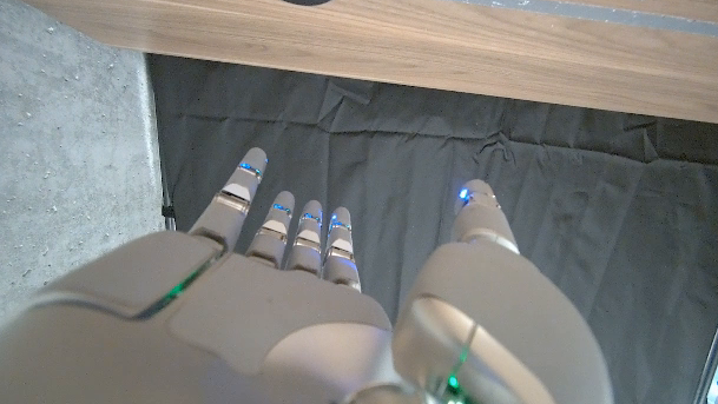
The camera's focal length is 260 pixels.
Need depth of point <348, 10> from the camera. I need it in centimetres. About 28.2 centimetres
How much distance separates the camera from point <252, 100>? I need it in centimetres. About 56.4 centimetres
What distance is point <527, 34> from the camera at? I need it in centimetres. About 30.2 centimetres
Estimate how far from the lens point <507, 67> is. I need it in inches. About 15.3 inches
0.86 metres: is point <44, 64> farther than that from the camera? No
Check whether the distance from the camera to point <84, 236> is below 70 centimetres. Yes
